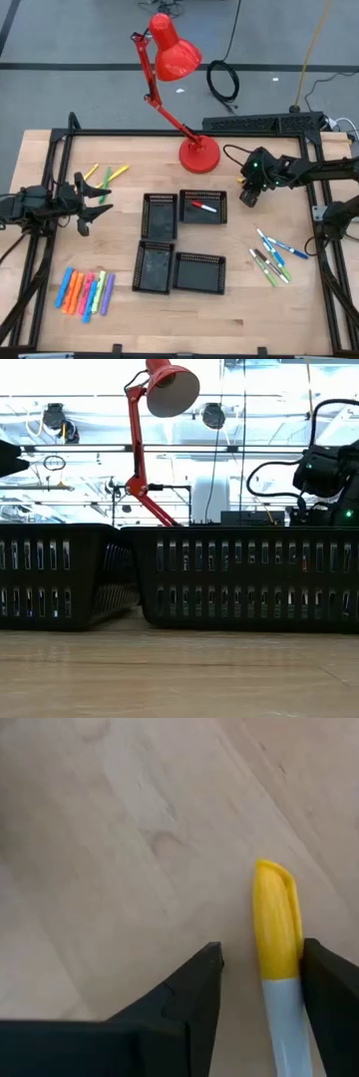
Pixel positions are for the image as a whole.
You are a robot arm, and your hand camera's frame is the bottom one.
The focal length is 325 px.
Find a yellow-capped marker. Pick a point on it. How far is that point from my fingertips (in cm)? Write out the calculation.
Where the fingertips would meet: pixel (257, 953), depth ≈ 10.9 cm
Yellow-capped marker: pixel (276, 933), depth ≈ 9.5 cm
Ahead = object depth - fingertip depth = 9.5 - 10.9 = -1.4 cm
Right of the fingertips ≈ 0.4 cm
Down from the fingertips ≈ -0.8 cm
Total distance = √(ahead² + right² + down²) = √((-1.4)² + 0.4² + (-0.8)²) = 1.7 cm
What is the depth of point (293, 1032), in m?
0.096
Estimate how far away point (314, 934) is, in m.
0.101
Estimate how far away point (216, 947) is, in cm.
9.9
